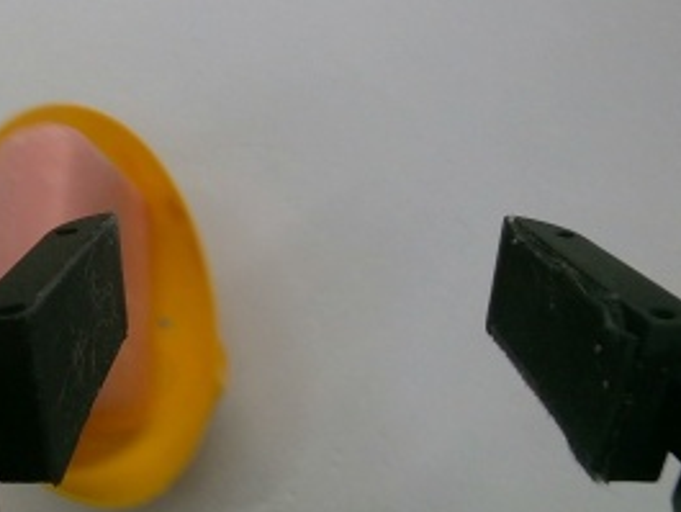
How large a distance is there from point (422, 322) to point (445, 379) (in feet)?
0.07

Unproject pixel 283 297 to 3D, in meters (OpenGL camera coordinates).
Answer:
(-0.022, -0.016, -0.215)

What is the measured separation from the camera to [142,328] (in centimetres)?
16.8

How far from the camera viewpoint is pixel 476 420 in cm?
20.4

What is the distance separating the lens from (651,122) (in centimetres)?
28.0

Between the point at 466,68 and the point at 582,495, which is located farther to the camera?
the point at 466,68

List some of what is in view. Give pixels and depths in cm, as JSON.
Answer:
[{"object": "dish", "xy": [170, 343], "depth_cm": 17.4}]

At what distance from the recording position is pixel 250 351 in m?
0.20

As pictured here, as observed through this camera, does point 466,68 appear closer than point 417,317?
No

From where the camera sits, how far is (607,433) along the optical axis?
82 millimetres

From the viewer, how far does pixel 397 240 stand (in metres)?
0.23

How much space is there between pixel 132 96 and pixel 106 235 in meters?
0.18

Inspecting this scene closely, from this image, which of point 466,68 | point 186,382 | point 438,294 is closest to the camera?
point 186,382

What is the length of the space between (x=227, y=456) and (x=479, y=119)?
0.609ft

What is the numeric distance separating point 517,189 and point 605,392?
18.2cm

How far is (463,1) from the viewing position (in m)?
0.30

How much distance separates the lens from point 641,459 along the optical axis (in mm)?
82

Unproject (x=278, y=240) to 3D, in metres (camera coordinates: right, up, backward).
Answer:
(-0.025, 0.006, -0.226)
